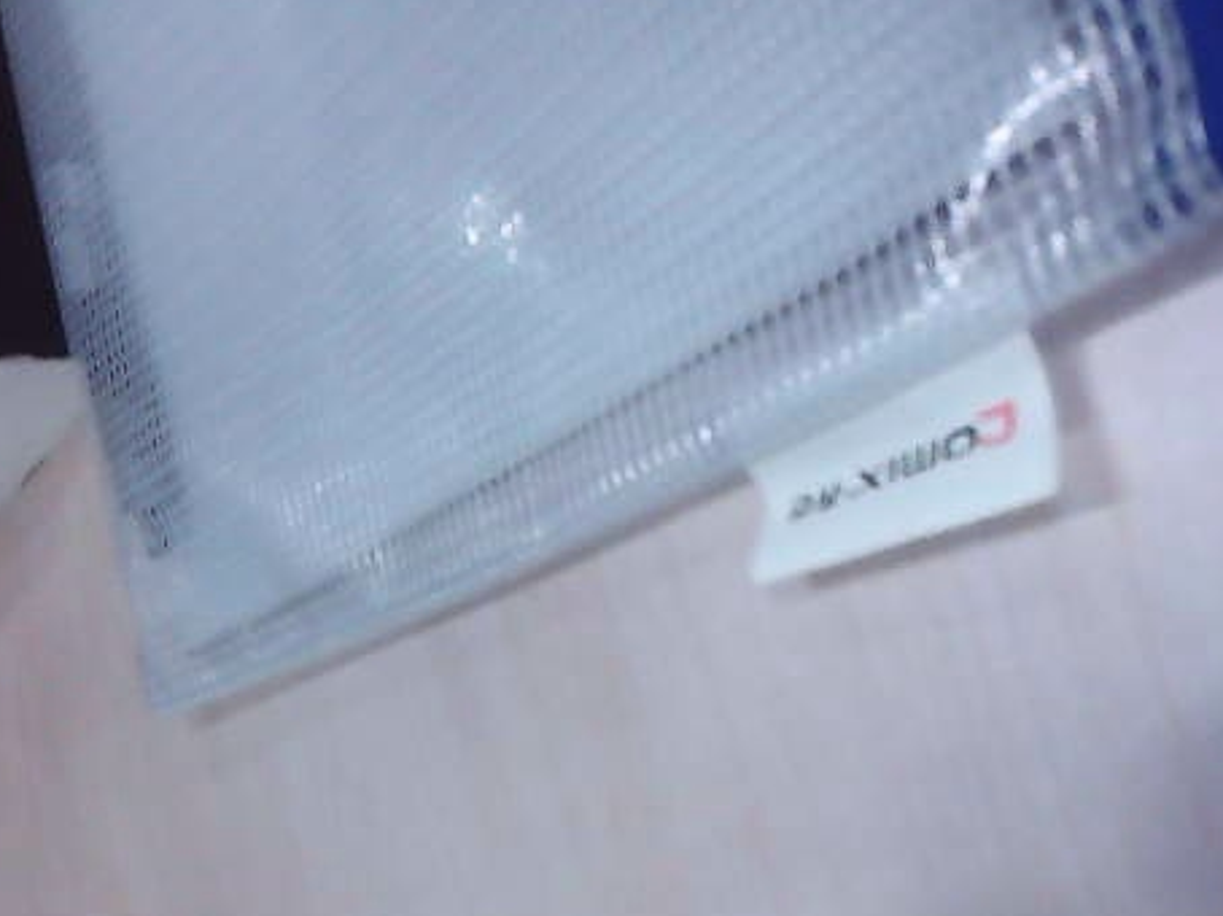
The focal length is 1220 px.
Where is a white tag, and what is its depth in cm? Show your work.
Position in the image: (909, 488)
Edges: (869, 411), (933, 538)
Apparent size = sqrt((933 - 869)**2 + (538 - 411)**2) = 142 px
Actual size ~ 1.6 cm
Depth = focal length * actual size / apparent size = 1220 * 1.6 / 142 = 13.7 cm
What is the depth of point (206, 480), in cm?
24.4
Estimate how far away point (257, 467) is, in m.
0.229
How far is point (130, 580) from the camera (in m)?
0.277
